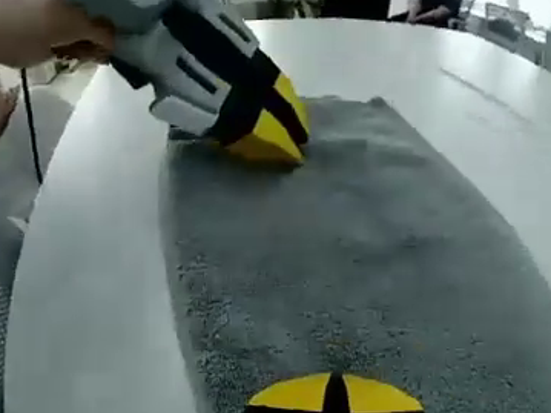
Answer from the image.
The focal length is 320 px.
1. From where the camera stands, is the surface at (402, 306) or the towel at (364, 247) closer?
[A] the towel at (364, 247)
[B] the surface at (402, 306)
B
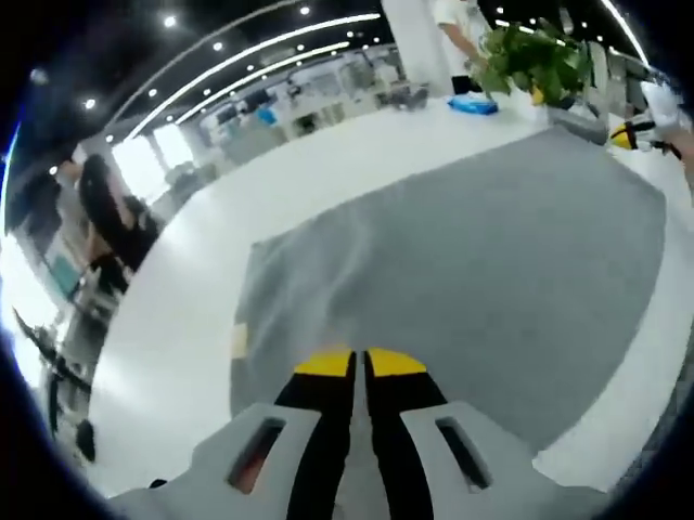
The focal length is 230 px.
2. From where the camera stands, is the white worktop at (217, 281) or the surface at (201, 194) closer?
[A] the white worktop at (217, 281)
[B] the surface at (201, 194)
A
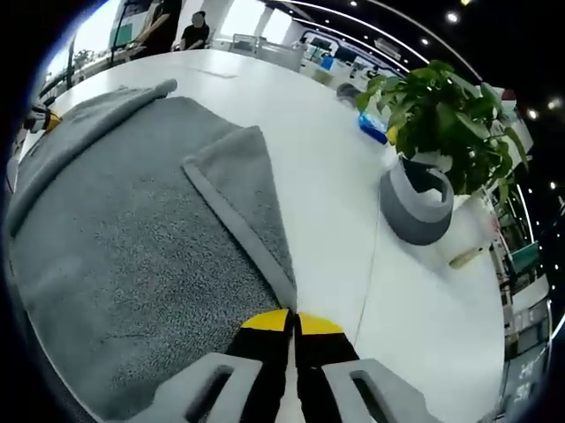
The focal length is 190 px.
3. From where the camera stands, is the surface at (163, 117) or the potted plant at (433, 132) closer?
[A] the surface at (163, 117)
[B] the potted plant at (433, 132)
A
